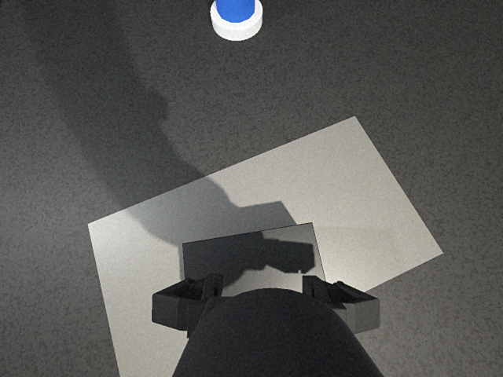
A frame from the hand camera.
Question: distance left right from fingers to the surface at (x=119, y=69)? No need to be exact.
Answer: 23 cm left

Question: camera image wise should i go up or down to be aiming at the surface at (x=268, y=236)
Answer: up

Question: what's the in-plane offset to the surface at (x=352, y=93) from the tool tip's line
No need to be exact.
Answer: 15 cm right, then 23 cm up

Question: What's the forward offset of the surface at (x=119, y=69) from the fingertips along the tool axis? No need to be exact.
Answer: 16 cm

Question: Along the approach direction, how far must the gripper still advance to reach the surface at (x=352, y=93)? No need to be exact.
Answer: 15 cm

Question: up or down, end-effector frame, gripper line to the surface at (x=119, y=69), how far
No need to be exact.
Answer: 28 cm up

